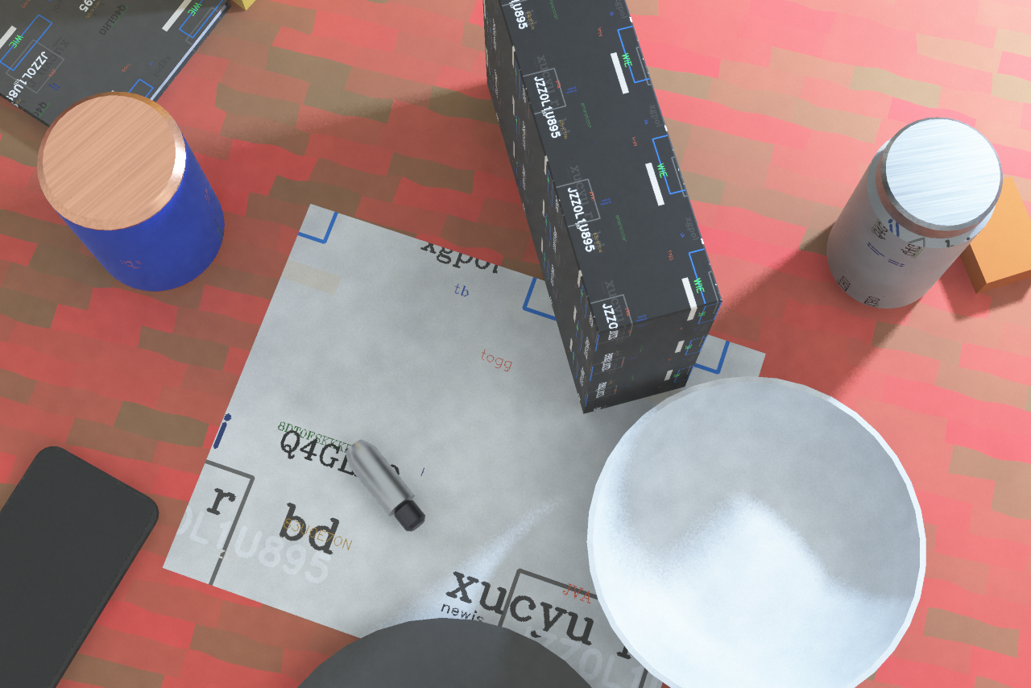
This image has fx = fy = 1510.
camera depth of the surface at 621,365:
73.7 cm
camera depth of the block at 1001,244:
82.8 cm
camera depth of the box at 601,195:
68.4 cm
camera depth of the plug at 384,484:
79.6 cm
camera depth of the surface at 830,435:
79.4 cm
